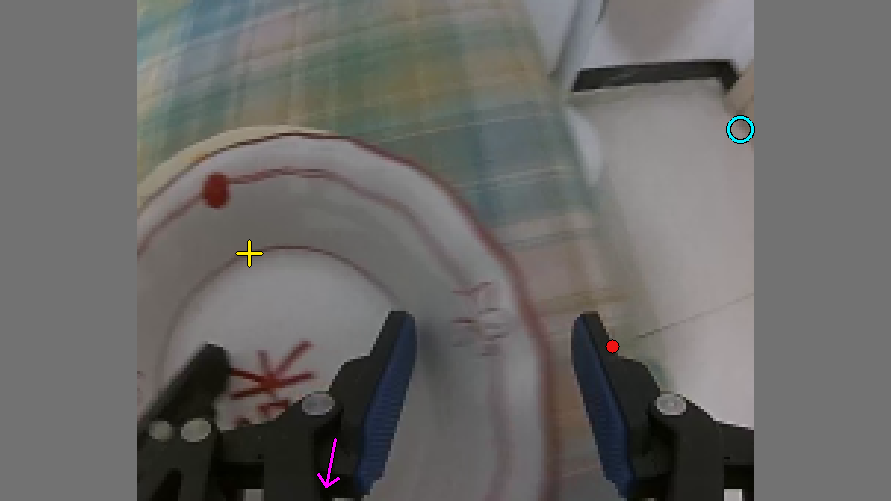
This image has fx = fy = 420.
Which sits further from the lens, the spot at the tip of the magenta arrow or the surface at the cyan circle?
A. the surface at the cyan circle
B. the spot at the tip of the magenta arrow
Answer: A
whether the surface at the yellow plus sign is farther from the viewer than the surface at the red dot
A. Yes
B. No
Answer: A
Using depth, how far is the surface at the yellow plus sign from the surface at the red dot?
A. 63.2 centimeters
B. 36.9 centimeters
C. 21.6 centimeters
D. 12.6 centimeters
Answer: D
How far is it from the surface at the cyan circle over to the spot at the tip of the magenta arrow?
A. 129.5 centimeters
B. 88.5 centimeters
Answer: A
